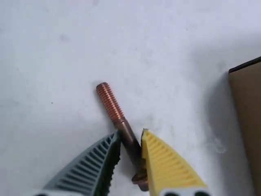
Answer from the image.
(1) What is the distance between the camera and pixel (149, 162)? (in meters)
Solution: 0.094 m.
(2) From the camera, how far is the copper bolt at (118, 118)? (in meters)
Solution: 0.131 m.
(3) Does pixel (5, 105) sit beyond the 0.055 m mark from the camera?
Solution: Yes.
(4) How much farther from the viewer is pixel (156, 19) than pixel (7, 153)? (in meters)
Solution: 0.021 m.
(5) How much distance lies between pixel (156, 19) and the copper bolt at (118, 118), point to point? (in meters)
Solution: 0.083 m.
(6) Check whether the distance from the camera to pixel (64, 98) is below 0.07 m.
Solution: No.
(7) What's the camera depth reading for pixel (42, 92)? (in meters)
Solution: 0.130 m.
